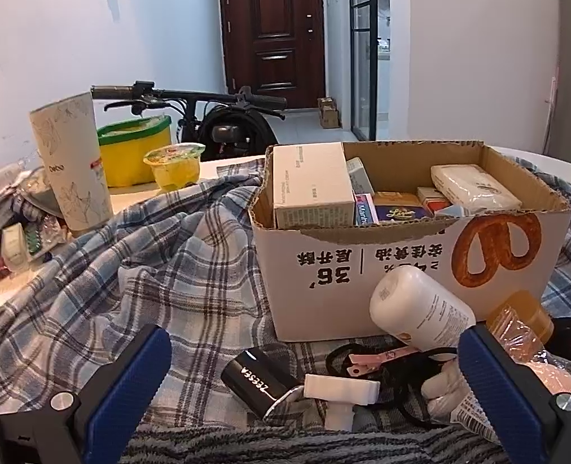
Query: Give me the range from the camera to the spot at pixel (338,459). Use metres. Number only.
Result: 0.114
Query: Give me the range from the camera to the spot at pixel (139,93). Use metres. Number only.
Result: 0.683
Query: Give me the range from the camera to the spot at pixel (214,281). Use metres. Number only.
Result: 0.288
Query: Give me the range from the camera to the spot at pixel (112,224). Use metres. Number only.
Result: 0.351
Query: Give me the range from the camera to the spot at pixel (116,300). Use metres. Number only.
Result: 0.274
